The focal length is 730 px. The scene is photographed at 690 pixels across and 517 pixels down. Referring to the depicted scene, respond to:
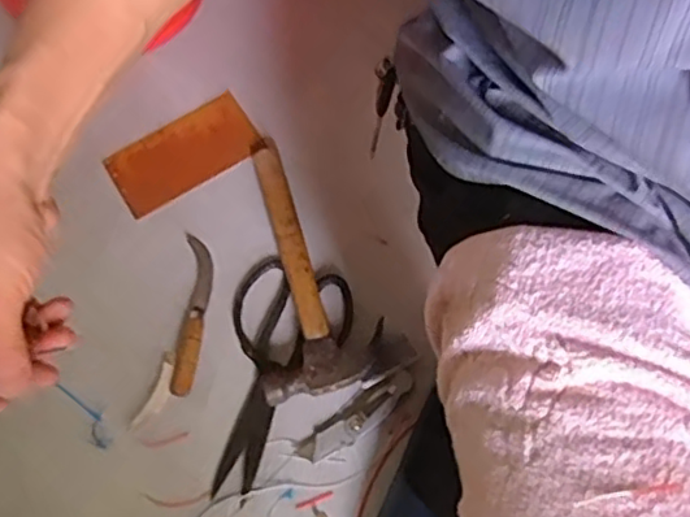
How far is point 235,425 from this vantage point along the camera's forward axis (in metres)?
0.770

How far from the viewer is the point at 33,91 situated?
1.276 ft

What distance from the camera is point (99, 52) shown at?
0.408 meters

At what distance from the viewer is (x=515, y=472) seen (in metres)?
0.331

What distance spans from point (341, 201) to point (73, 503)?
17.25 inches

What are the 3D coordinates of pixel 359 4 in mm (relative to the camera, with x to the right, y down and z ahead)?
(19, -331, 951)

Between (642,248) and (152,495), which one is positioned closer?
(642,248)

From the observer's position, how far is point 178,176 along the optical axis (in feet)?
2.887

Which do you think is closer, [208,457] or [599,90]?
[599,90]

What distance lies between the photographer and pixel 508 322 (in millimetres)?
340

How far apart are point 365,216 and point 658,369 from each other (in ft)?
1.873

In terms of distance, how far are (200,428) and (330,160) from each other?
1.184 ft

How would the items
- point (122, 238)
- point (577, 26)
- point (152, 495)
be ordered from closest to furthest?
point (577, 26), point (152, 495), point (122, 238)

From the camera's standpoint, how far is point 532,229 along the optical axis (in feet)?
1.175

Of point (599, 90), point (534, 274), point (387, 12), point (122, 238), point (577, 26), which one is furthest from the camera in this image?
point (387, 12)

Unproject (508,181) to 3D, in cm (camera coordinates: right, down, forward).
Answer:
(8.5, -4.0, 37.7)

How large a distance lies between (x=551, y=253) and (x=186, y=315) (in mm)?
544

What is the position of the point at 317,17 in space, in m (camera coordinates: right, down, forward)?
(-0.035, -0.314, 0.953)

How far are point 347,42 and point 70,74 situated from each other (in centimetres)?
60.7

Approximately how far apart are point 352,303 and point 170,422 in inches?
9.15

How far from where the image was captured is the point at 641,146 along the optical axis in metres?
0.312

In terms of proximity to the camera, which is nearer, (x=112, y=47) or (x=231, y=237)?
(x=112, y=47)

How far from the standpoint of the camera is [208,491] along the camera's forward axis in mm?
750
